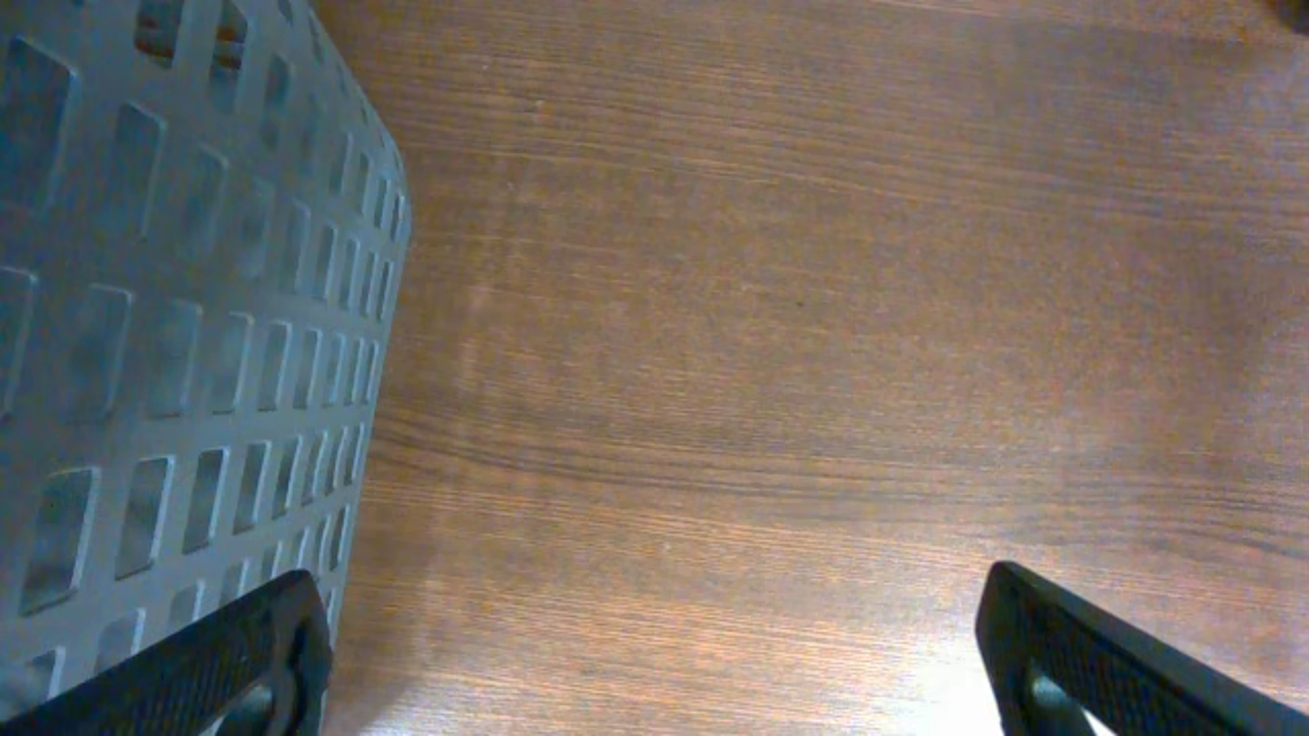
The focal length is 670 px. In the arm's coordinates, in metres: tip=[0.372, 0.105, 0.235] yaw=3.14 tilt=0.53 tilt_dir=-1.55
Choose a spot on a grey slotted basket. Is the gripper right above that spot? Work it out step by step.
Grey slotted basket: pixel (207, 217)
Where the gripper would land: (662, 470)
Offset right in the image ~ -0.123 m
Offset up in the image ~ 0.080 m
Image right, in the arm's axes = (cos(yaw), sin(yaw)) = (cos(3.14), sin(3.14)) = (-1.000, 0.002)
Image up, in the arm's axes = (-sin(yaw), cos(yaw)) = (-0.002, -1.000)
Move = offset right * image right + offset up * image up = -0.123 * (-1.000, 0.002) + 0.080 * (-0.002, -1.000) = (0.123, -0.080) m
New position = tip + move = (0.372, 0.105) + (0.123, -0.080) = (0.495, 0.025) m
Distance to move = sqrt(0.123**2 + (-0.080)**2) = 0.147 m
Lined up (within 0.02 m)? 0.147 >= 0.02, so no
